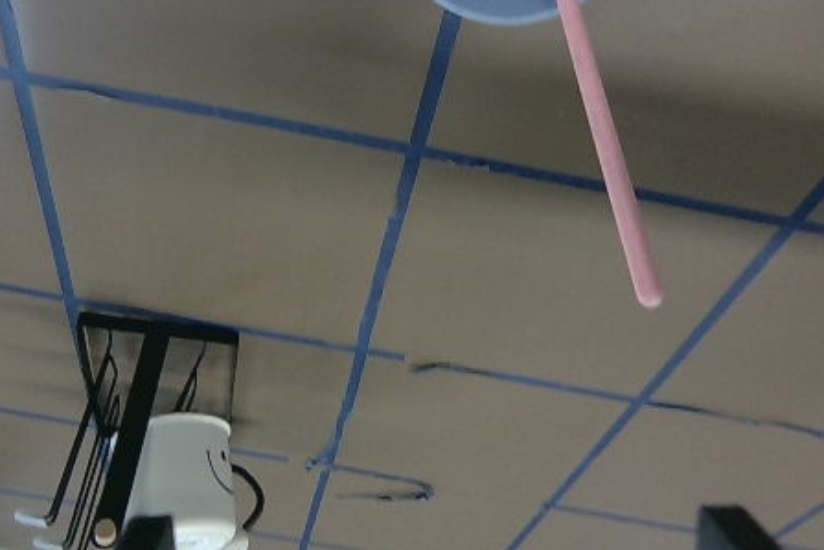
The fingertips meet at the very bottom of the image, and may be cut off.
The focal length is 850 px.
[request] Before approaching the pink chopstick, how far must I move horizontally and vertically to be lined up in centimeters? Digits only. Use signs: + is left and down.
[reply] (-6.9, -3.1)
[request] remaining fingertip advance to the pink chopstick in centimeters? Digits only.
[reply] 8.9
